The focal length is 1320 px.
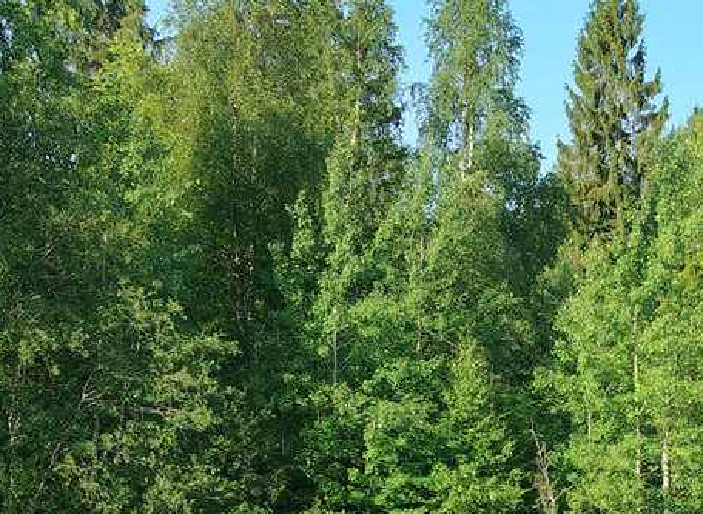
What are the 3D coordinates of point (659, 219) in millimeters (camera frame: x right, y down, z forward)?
(9123, -1082, 39400)

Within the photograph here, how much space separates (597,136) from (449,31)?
6.97 m

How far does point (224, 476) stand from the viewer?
34652mm

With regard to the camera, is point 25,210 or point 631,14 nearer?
point 25,210

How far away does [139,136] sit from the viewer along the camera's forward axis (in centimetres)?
3622

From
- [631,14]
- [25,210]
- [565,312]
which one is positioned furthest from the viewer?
[631,14]

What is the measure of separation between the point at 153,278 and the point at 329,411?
7097 mm

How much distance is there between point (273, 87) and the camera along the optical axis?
42.8 m

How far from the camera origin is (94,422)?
1285 inches

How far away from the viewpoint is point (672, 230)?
37936 millimetres

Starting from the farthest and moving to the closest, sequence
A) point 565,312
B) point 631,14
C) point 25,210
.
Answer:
point 631,14, point 565,312, point 25,210

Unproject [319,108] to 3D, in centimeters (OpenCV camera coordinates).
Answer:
(-104, -487, 4411)

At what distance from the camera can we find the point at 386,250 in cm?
3913

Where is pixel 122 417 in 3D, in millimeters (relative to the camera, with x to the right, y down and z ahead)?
(-5762, 4037, 33073)

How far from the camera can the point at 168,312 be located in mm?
33282

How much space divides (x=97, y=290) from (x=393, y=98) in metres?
17.0

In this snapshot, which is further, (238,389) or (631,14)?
(631,14)

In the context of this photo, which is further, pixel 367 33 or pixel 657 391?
pixel 367 33

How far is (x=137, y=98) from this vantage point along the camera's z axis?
40.7 m

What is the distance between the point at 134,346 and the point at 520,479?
13477mm

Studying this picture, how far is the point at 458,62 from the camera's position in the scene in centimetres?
4703

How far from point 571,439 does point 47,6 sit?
18.9 meters

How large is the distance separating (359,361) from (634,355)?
311 inches
